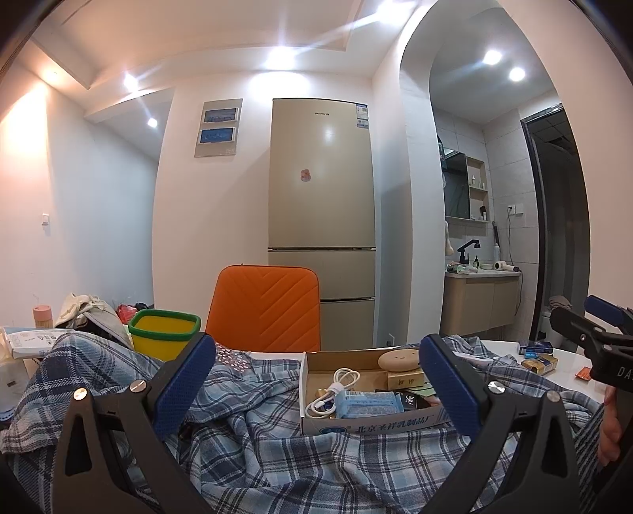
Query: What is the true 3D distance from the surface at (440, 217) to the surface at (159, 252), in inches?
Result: Approximately 74.5 in
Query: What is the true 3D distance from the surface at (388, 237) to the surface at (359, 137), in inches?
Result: Approximately 28.2 in
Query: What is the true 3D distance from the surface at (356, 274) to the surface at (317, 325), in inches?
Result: Approximately 21.9 in
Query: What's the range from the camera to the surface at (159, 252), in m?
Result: Approximately 1.506 m
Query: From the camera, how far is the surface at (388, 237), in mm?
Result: Approximately 1596 mm
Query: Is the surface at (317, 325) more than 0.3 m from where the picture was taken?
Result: Yes
